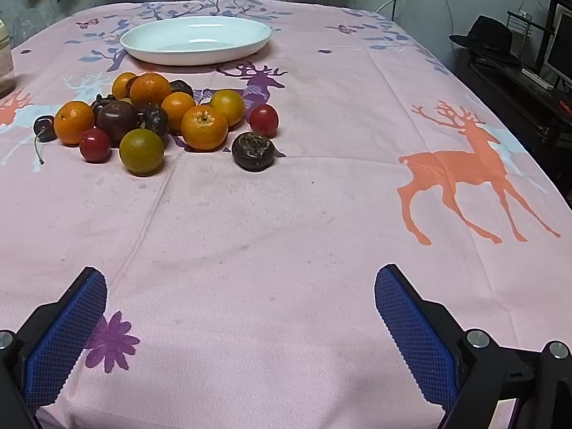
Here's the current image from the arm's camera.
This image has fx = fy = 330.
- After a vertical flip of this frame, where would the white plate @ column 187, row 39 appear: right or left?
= left
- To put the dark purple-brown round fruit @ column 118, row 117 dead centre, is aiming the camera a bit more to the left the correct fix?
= yes
